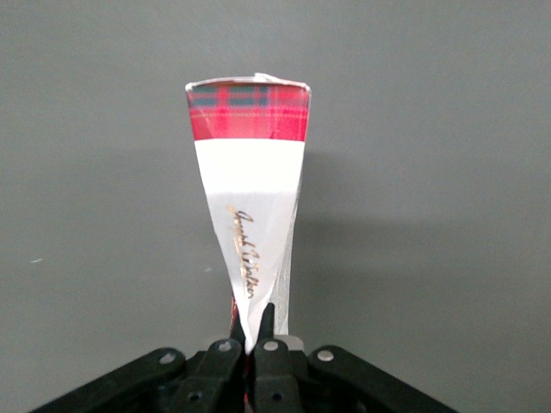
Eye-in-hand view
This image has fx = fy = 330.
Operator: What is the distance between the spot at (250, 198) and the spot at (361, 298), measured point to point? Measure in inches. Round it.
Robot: Around 12 in, point to point.
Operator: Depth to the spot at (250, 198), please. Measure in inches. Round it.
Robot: About 5 in.
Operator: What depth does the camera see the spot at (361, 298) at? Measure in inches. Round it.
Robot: It's about 15 in away.
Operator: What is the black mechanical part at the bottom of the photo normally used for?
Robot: Gripping and holding things
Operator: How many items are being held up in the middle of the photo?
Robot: There is one item being held up.
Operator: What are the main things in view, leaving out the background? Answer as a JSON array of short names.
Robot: ["white packet with a red tartan end", "black gripper"]
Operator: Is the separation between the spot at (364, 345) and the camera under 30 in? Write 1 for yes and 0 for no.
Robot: 1
